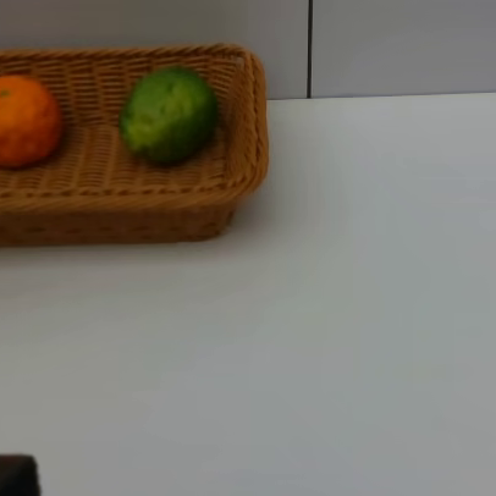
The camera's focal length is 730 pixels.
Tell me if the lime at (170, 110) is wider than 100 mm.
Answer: Nope
